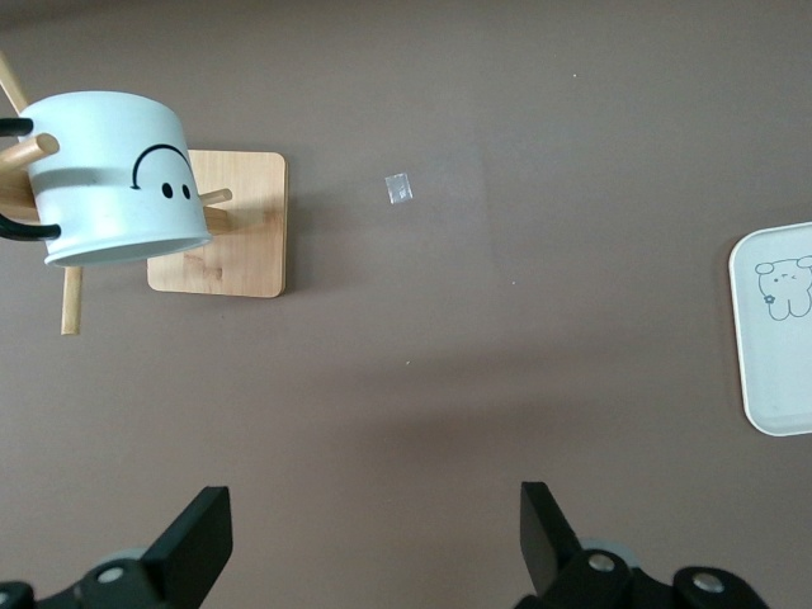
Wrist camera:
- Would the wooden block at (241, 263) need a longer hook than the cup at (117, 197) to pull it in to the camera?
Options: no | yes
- yes
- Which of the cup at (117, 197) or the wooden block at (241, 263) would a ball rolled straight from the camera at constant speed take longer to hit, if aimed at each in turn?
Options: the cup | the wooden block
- the wooden block
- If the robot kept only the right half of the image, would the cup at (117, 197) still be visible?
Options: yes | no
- no
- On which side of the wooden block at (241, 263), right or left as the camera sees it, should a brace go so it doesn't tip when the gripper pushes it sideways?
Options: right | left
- left
